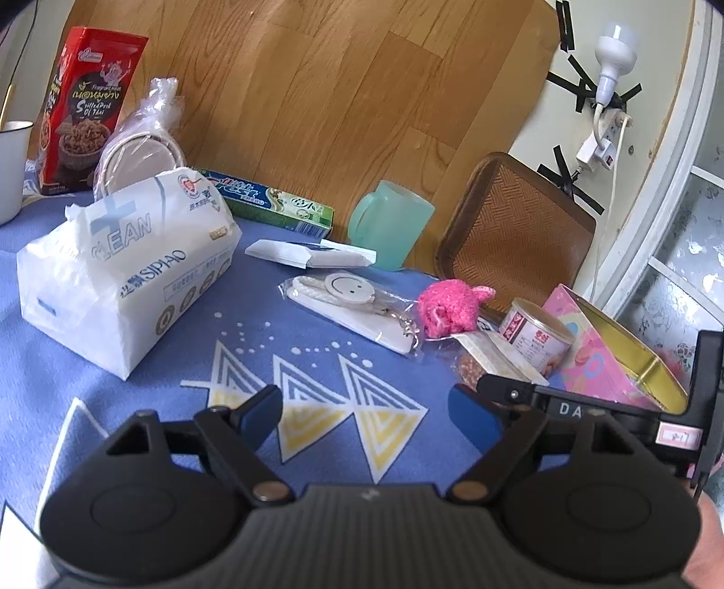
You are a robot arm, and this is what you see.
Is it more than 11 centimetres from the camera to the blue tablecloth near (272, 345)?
Yep
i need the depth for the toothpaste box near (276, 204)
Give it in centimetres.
~38.0 centimetres
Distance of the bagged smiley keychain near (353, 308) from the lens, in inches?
~10.3 inches
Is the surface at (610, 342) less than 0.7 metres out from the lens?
Yep
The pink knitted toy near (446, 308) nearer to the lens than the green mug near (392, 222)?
Yep
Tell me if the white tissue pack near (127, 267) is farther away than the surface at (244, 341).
Nope
